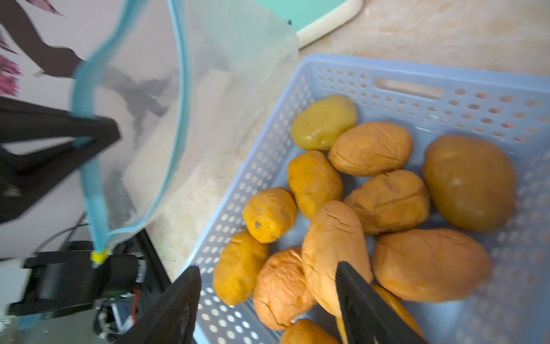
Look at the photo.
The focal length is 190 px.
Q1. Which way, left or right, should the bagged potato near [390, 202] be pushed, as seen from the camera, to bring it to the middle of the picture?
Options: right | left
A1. left

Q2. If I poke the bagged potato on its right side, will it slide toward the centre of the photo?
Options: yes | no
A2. yes

